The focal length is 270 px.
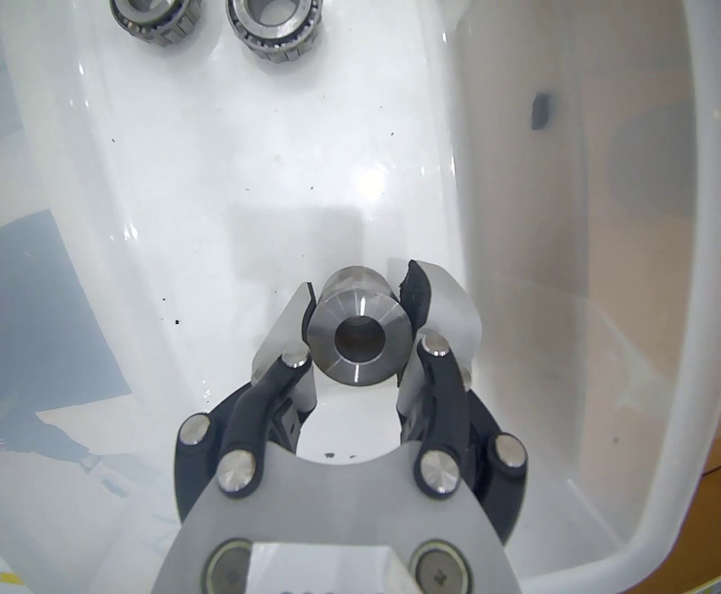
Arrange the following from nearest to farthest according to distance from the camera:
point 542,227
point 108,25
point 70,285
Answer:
point 542,227, point 108,25, point 70,285

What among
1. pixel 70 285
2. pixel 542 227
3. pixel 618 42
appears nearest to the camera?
pixel 618 42

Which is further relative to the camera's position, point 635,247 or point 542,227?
point 542,227

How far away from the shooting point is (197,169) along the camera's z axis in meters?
0.128

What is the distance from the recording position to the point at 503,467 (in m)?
0.063

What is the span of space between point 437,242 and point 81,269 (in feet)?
0.632

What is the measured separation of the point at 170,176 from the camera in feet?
0.423

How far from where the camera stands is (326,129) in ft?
0.405

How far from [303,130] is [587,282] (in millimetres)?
125

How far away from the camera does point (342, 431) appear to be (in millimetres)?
169

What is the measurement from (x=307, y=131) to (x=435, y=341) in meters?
0.108

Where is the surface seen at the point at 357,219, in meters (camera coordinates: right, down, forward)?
(0.002, -0.033, 0.133)

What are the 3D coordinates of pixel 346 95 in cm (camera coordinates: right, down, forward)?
(-0.3, -8.7, 12.0)

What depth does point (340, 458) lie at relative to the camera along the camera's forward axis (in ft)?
0.572

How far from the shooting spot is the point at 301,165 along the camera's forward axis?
0.127m

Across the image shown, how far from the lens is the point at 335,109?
12.1 cm

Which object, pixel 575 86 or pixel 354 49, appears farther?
pixel 354 49

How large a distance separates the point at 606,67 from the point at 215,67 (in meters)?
0.145

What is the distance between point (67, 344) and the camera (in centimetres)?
15.3

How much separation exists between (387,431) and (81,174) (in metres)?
0.223

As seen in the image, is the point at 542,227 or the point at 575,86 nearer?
the point at 575,86

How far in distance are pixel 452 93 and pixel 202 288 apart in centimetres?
15.4

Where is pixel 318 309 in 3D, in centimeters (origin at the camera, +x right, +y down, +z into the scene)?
(-1.3, 0.9, 10.2)
